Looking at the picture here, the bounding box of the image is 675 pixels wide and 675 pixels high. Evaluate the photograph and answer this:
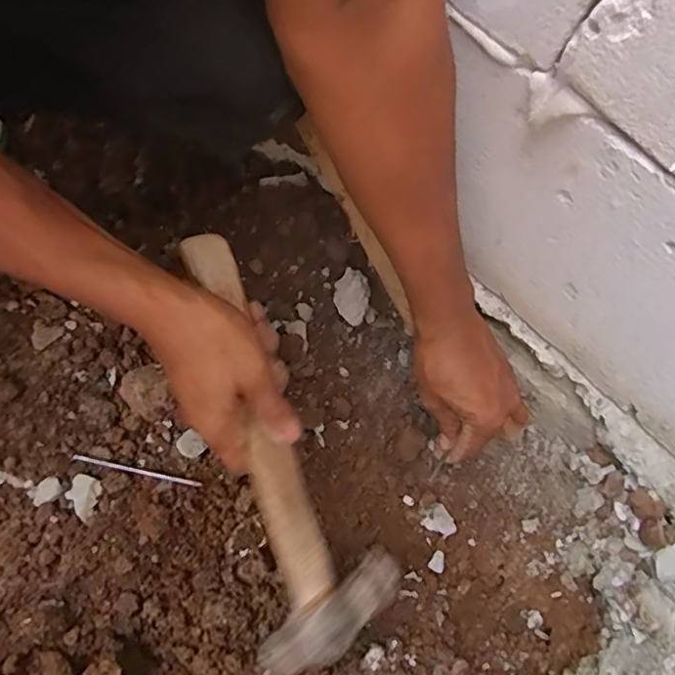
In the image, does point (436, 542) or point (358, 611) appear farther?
point (436, 542)

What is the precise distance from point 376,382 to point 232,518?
190mm

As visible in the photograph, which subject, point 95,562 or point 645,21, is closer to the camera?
point 645,21

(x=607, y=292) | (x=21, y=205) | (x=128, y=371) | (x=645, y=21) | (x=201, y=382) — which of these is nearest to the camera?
(x=645, y=21)

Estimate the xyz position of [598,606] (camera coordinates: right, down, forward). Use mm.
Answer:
(213, 219, 473)

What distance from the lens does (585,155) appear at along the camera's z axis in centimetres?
33.5

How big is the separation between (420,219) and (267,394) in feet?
0.49

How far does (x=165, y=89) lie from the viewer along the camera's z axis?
33.0 cm

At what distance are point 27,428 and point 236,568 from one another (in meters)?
0.20

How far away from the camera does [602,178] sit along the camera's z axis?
1.107 ft

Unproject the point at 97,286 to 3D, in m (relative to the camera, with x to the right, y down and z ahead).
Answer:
(-0.137, -0.029, 0.325)

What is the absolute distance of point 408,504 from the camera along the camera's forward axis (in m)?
0.52

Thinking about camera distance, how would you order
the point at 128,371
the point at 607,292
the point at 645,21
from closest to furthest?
the point at 645,21 < the point at 607,292 < the point at 128,371

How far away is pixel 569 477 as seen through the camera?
1.728 ft

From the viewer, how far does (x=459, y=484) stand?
548 mm

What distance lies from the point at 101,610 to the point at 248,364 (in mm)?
219

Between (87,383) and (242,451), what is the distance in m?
0.17

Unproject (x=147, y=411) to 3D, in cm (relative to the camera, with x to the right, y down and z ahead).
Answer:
(-15.3, 6.0, 46.0)

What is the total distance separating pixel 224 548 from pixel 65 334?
0.731ft

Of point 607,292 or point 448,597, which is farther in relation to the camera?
point 448,597

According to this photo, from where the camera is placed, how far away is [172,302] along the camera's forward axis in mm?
341

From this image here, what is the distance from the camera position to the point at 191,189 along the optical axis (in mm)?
537

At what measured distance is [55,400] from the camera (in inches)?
18.08
